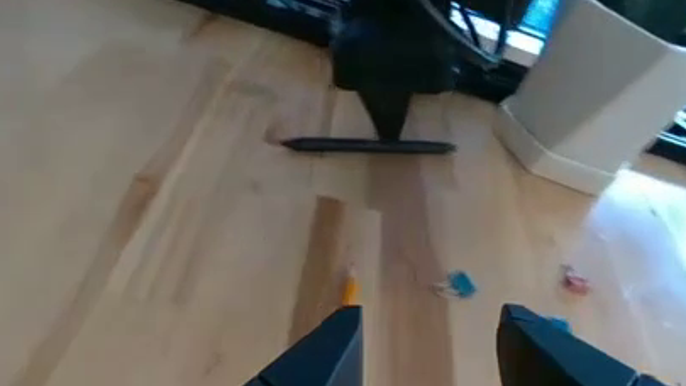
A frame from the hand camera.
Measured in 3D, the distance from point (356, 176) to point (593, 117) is 19.0 centimetres.
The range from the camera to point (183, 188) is 32.7 centimetres.
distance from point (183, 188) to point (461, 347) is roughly 18.1 centimetres
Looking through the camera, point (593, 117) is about 41.3 centimetres away.
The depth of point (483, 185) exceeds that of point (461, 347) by 13.6 centimetres.
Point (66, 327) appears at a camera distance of 23.9 centimetres.
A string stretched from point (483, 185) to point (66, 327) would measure 29.8 centimetres.
